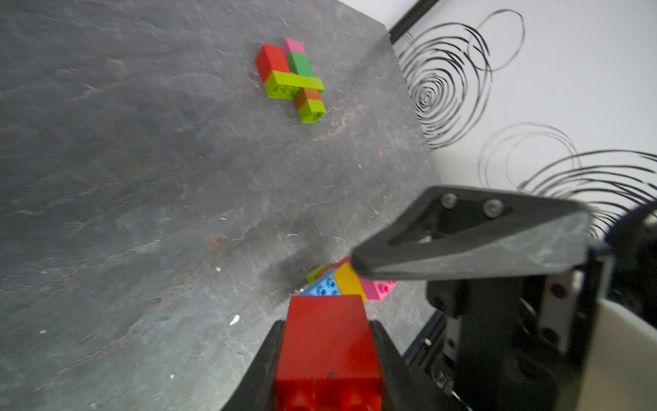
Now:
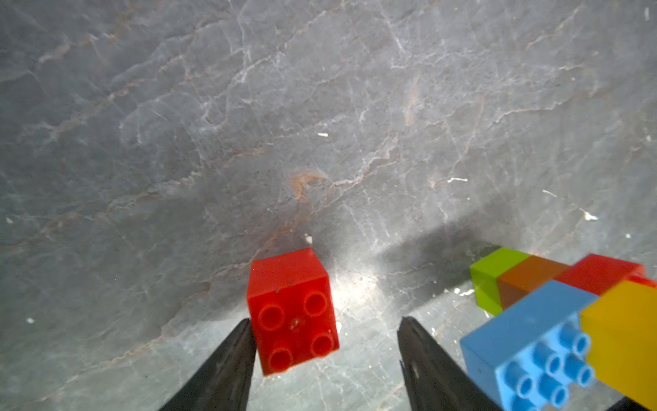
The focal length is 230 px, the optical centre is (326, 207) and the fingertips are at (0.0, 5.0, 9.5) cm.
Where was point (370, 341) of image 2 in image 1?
[257, 325]
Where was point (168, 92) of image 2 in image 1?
[145, 205]
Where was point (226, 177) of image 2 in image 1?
[172, 241]
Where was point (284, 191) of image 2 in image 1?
[204, 246]
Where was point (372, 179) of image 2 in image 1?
[249, 237]
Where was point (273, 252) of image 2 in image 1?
[198, 278]
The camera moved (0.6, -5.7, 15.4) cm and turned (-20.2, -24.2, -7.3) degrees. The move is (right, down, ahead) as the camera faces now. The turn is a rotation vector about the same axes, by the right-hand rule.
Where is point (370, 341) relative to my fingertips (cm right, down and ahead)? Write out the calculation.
In image 1: (257, 325)
Lens distortion: small
With the camera's turn undone = (257, 325) rotated by (20.2, 24.2, 7.3) degrees = (351, 229)
Disparity in y = 229 - 341 = -112 px
Pixels from centre = 229 - 207 = 22 px
Depth = (focal length * move down - pixels from centre * move ahead) / disparity = (230 * (-5.7) - 22 * 15.4) / (-112) = (-1311 - 338.8) / (-112) = -1649.8 / (-112) = 14.7 cm
Right of the camera ~ 2.8 cm
Down from the camera ~ 8.1 cm
Offset = (right, down, depth) - fingertips = (2.8, 8.1, 14.7) - (0.0, 5.0, 9.5) = (2.8, 3.1, 5.2) cm
Between the fingers? no
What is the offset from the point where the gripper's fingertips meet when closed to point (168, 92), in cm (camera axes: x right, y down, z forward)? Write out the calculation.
In image 1: (145, 205)
Lens distortion: small
With the camera's turn undone = (145, 205) rotated by (20.2, 24.2, 7.3) degrees = (268, 113)
Disparity in x = 268 - 168 = 100 px
Pixels from centre = 268 - 326 = -58 px
Depth = (focal length * move right - pixels from centre * move ahead) / disparity = (230 * 0.6 - (-58) * 15.4) / 100 = (138 - (-893.2)) / 100 = 1031.2 / 100 = 10.3 cm
Right of the camera ~ -7.1 cm
Down from the camera ~ -4.8 cm
Offset = (right, down, depth) - fingertips = (-7.1, -4.8, 10.3) - (0.0, 5.0, 9.5) = (-7.1, -9.8, 0.8) cm
Between the fingers? no
